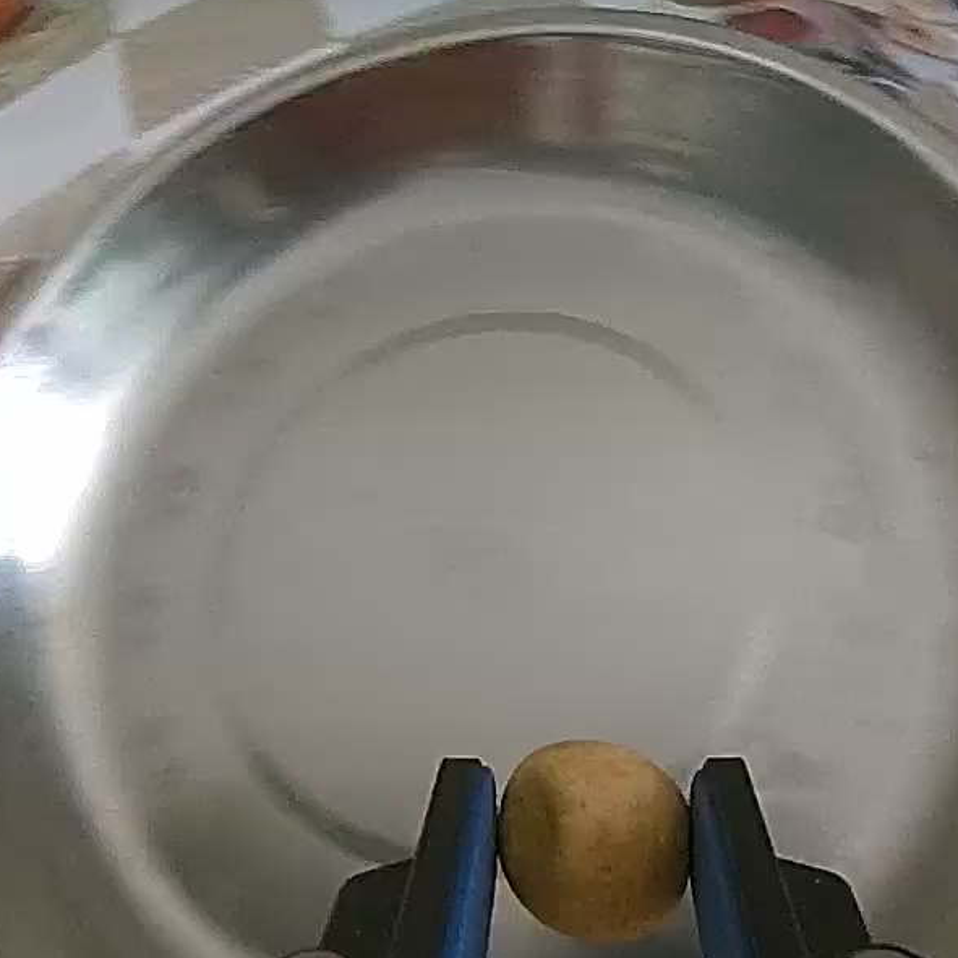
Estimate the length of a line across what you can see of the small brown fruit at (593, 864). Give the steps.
Actual span ≈ 2.5 cm
Opposite edges: (593, 741), (593, 939)
Apparent span = 939 - 741 = 198 px
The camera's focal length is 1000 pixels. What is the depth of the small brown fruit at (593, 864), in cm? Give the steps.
Distance = focal length * actual span / apparent span = 1000 * 2.5 / 198 = 12.6 cm
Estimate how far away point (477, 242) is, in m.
0.215
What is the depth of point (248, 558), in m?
0.197
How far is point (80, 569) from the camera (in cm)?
19.7
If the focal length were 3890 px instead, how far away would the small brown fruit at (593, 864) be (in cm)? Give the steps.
Distance = focal length * actual span / apparent span = 3890 * 2.5 / 198 = 49.1 cm
